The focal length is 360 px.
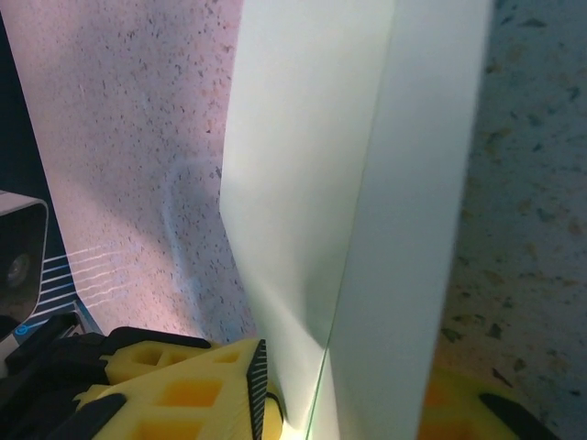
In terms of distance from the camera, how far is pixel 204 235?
162 mm

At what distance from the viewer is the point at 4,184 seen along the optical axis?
0.57 metres

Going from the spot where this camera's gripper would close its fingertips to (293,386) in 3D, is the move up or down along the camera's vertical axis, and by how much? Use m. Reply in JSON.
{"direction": "down", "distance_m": 0.020}

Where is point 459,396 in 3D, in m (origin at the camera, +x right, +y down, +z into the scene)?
(0.028, 0.029, 0.061)

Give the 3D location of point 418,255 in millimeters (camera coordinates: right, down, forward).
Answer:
(25, 6, 73)

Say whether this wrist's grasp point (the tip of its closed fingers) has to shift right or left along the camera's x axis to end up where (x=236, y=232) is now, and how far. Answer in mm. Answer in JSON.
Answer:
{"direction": "left", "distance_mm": 21}

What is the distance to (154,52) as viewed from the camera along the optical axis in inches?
6.14

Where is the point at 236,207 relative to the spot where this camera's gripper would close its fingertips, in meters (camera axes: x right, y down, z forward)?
(-0.021, -0.040, 0.025)

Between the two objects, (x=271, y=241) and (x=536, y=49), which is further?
(x=271, y=241)

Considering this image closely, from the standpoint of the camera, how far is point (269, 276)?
4.42 inches

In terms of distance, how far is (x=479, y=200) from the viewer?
0.07m

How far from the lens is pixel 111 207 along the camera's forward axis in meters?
0.28

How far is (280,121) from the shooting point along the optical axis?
0.09 meters

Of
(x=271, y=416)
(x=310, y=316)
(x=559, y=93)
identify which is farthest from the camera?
(x=271, y=416)

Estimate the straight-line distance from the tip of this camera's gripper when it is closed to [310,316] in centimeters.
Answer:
1.3

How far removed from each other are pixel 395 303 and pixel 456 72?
4.7cm

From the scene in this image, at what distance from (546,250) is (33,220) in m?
0.14

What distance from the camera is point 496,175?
0.210 ft

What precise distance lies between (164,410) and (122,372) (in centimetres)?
7.9

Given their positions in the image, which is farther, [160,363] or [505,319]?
[160,363]

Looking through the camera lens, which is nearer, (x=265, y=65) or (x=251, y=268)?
(x=265, y=65)

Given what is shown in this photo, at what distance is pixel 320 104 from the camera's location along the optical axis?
0.08m

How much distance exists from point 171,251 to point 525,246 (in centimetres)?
17.7

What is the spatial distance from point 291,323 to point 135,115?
148mm

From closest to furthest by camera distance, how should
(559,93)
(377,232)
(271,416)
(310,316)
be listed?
(559,93) → (377,232) → (310,316) → (271,416)

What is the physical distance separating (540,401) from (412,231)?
4.0 centimetres

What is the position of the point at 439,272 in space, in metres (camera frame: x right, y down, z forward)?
(0.029, 0.010, 0.072)
